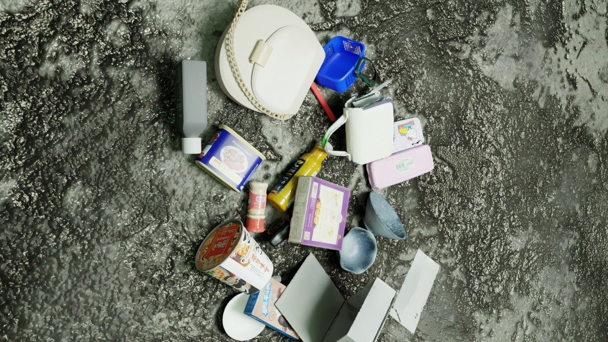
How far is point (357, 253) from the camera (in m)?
1.01
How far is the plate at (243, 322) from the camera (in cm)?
93.8
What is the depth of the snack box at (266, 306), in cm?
94.5
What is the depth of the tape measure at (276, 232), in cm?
95.0
